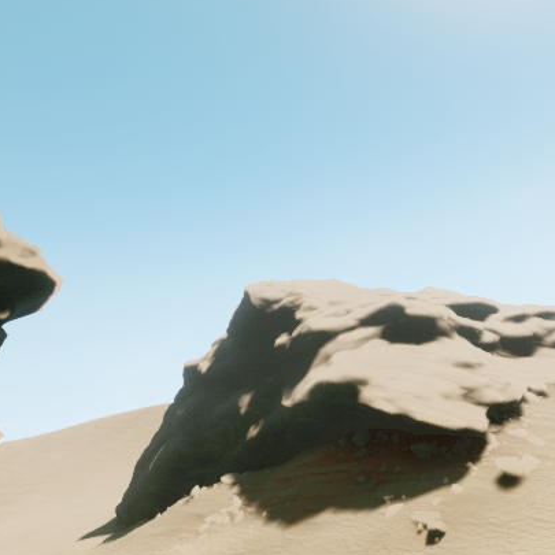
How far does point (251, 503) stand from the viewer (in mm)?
30293

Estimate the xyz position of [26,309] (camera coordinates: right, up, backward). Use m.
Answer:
(-7.00, -0.93, -13.32)

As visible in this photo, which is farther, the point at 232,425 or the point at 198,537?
the point at 232,425

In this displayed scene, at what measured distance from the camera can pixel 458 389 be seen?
28.1m

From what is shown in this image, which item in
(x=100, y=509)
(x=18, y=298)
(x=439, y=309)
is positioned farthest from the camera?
(x=100, y=509)

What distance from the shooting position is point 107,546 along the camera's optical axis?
3497 cm

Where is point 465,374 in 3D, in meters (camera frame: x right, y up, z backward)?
(13.23, -6.89, -29.36)

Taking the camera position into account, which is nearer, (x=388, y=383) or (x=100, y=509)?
(x=388, y=383)

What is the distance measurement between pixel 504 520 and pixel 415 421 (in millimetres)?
7922

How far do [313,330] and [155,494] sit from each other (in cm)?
2094

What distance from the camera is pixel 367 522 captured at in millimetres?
22051

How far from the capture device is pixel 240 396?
138 feet

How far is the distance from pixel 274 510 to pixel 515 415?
16589 millimetres

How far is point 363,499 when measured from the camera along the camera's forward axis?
2449 centimetres

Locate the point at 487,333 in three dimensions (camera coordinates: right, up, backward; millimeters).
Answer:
(19185, -5224, -37957)

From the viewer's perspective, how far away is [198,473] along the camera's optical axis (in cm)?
4125

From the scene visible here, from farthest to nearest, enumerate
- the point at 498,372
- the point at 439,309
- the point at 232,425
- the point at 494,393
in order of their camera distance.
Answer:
the point at 232,425
the point at 439,309
the point at 498,372
the point at 494,393

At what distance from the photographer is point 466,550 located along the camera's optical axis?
17.5 m

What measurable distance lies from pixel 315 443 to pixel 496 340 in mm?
18696

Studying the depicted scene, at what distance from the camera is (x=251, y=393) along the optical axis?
4191cm

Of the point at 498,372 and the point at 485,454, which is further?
the point at 498,372

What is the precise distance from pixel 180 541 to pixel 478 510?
1940cm

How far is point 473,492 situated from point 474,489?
23cm
